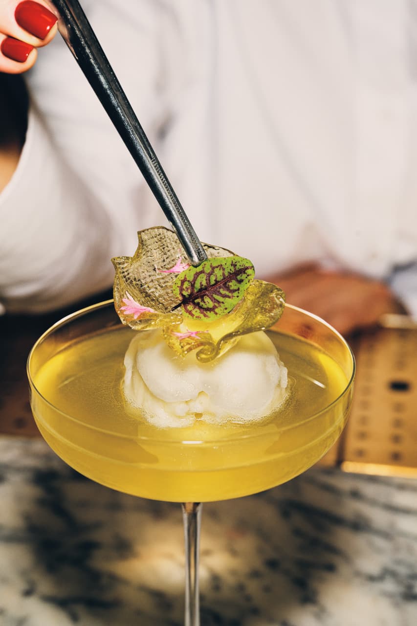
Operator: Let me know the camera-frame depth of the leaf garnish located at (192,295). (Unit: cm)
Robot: roughly 27.3 centimetres
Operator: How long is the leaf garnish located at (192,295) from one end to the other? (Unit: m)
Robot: roughly 0.048 metres
